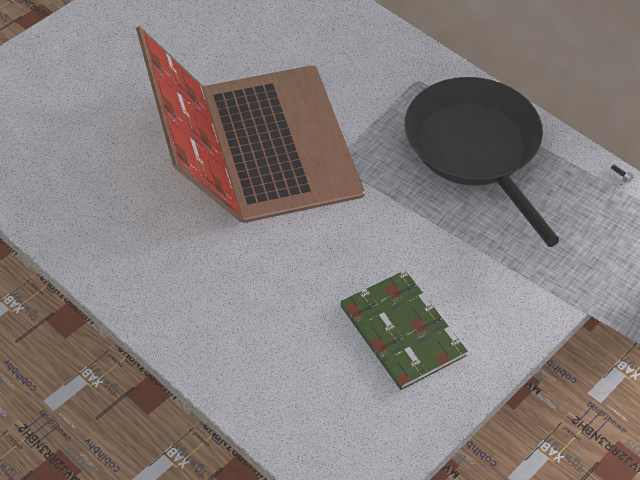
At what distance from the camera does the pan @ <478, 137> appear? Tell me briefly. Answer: Around 2.15 m.
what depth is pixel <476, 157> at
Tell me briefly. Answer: Approximately 2.12 m.
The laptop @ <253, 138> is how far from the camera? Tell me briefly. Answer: Estimated at 2.13 m.
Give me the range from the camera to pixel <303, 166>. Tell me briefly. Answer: Roughly 2.09 m from the viewpoint.
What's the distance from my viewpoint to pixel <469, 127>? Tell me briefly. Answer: It's 2.16 m away.
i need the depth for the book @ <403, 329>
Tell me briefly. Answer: 1.89 m.
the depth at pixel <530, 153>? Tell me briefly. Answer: Its depth is about 2.09 m.
